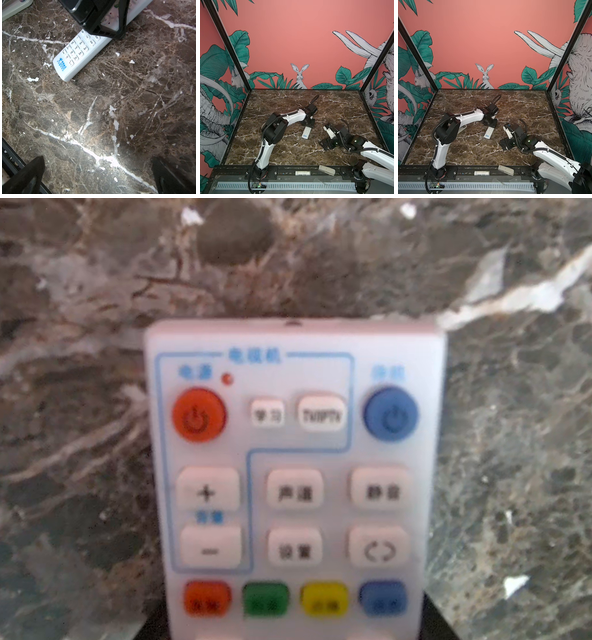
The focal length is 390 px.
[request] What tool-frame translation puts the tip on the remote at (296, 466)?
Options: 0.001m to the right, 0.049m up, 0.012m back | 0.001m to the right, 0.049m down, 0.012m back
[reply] 0.001m to the right, 0.049m up, 0.012m back
